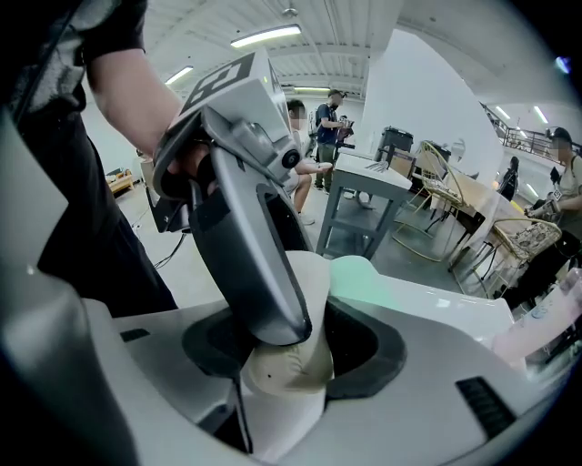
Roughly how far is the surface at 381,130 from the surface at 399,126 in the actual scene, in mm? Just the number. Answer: 427
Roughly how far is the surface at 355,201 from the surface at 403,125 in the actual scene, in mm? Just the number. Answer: 2334
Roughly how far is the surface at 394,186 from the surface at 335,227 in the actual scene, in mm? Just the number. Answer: 410
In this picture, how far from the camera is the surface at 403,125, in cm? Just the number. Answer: 176.8
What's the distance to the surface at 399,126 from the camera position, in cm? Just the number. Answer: 180.2
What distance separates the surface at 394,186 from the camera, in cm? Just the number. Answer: 58.6
